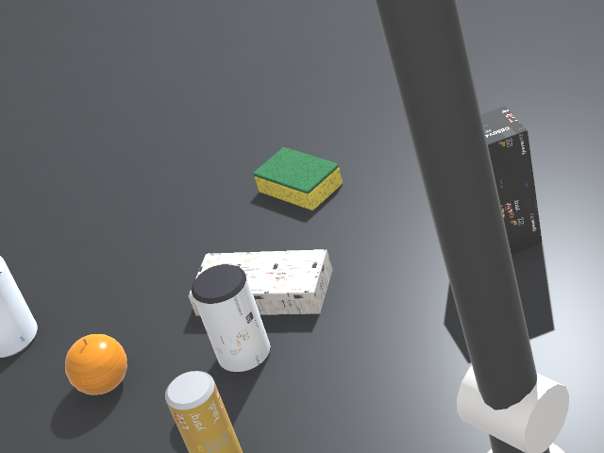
Which is farther from the spot the photo was taken from, the sponge at x=298, y=177 or the can at x=231, y=317?

the sponge

Distance of the box at x=279, y=278 from the lens in centimetres? Roughly is fine.

~141 cm

Guess how far pixel x=185, y=282 is from the lens. (Unit: centimetres) Roughly is fine.

~151 cm

Pixel x=111, y=3 — depth in centimetres? Roughly is fine.

~227 cm

